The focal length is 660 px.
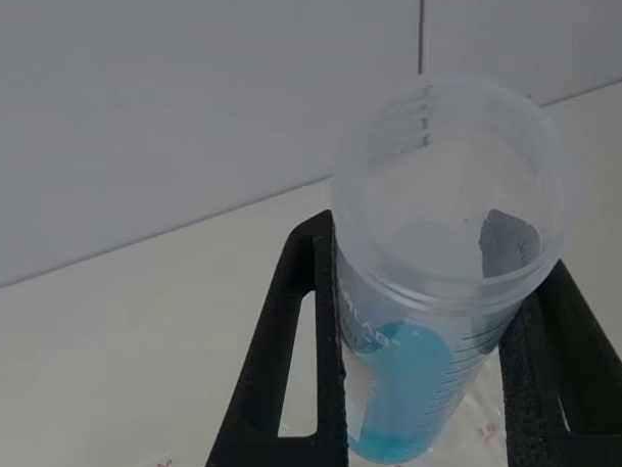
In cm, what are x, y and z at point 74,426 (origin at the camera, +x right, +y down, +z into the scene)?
(-11.8, 9.7, 33.8)

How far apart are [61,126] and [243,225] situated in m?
0.124

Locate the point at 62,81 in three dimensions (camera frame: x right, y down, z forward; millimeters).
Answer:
(-118, -73, 328)

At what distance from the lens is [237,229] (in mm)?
419

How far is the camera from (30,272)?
1.313 feet

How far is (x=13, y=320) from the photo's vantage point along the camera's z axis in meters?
0.388

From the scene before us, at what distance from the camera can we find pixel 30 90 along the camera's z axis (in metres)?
0.326

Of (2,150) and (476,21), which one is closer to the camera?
(2,150)

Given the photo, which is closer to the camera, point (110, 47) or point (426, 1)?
point (110, 47)

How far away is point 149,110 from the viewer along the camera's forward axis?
0.356 m

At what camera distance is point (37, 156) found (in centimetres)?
35.1

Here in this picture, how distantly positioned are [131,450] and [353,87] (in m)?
0.234

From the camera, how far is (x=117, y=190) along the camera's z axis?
38.4cm

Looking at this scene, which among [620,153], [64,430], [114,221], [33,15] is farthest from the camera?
[620,153]

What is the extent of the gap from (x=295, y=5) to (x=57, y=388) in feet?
0.773

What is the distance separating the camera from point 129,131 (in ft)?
1.184

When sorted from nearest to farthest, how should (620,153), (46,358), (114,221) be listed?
(46,358) < (114,221) < (620,153)

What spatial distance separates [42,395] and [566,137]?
367 millimetres

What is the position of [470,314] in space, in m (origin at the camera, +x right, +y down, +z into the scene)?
(0.023, 0.012, 0.094)

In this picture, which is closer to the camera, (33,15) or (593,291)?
(33,15)

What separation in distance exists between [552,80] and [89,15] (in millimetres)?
304

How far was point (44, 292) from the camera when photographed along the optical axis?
39.8 centimetres

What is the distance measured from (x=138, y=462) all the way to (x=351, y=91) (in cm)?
23.6
